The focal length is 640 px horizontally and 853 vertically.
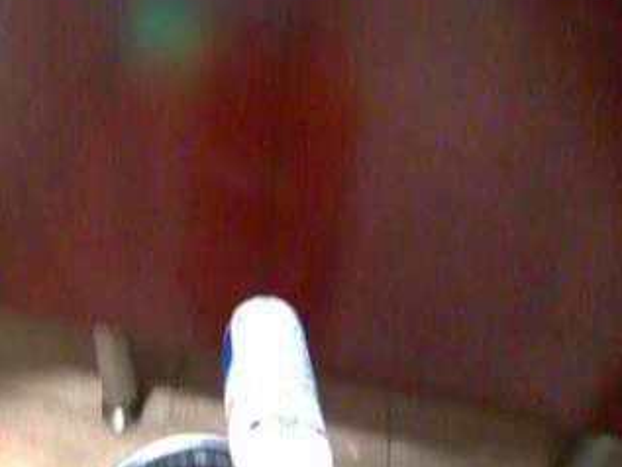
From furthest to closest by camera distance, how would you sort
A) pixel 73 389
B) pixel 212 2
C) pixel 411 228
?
pixel 73 389, pixel 411 228, pixel 212 2

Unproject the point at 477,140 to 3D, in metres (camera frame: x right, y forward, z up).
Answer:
(0.117, 0.473, 0.049)

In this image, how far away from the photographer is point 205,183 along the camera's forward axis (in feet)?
1.71

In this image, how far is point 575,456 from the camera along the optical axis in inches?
31.63

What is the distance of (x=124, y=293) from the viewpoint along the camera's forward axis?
2.002 ft

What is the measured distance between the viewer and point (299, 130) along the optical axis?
485 mm

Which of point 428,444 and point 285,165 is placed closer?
point 285,165

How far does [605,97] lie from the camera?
441mm

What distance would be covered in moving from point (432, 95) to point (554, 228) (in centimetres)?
13.5

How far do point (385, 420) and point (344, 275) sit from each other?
13.91 inches

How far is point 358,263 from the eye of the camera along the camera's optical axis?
21.99 inches

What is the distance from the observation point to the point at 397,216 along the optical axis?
1.718 feet

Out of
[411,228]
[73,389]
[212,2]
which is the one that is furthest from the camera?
[73,389]

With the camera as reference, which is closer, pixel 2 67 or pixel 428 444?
pixel 2 67

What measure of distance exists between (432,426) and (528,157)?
1.530 ft

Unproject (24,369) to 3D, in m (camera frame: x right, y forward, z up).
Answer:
(-0.393, 0.831, -0.140)

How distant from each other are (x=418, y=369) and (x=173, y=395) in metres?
0.37

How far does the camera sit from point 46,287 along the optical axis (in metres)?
0.62

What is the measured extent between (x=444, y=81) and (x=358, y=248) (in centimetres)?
13.9

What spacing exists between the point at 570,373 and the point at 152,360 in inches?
21.04

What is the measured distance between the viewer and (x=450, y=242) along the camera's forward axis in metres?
0.53

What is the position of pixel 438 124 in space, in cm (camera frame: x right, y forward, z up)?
(8.9, 46.9, 5.7)

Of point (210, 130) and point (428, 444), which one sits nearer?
point (210, 130)
